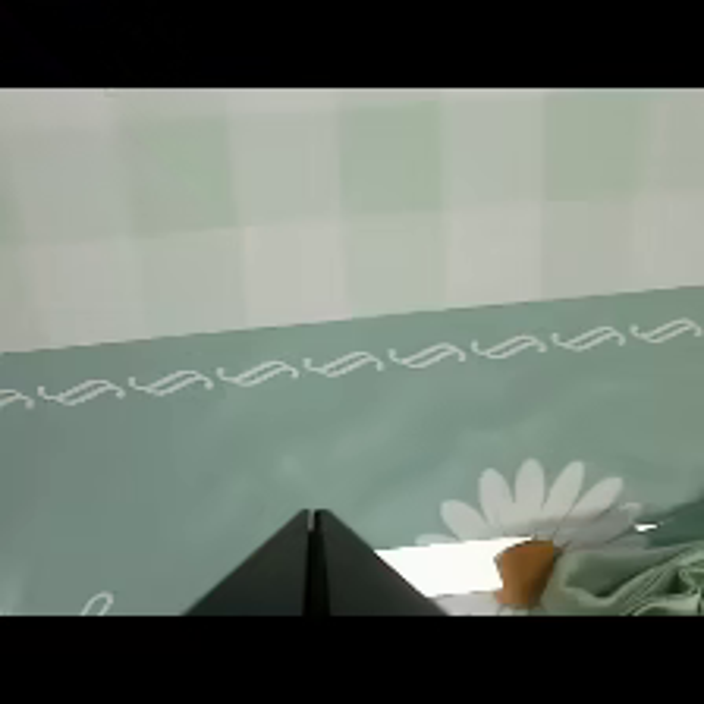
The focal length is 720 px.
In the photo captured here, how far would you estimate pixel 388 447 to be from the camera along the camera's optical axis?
1.076 feet

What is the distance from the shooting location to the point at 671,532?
362mm

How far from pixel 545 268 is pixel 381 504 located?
0.128 metres

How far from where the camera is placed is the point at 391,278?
30.0 centimetres

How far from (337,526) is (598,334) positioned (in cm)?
19.8

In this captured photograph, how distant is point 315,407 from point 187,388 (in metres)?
0.057

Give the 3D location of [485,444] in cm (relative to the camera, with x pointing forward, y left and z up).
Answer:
(33.4, -8.3, -2.5)

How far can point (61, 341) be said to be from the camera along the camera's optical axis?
0.951ft

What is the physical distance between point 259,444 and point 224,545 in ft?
0.175

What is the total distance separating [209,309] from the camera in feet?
0.966

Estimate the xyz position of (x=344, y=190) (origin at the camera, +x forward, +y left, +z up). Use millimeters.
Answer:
(285, -15, 80)

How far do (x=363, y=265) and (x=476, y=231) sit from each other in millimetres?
49

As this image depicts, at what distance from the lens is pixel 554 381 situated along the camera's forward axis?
0.327 metres

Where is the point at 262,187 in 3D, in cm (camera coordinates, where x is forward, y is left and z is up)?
(28.0, 1.7, 8.0)

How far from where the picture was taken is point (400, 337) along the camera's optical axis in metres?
0.310

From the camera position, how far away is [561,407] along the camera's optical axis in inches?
13.07

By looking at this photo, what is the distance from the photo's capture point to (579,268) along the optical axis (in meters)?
0.310

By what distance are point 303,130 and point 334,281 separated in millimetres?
60
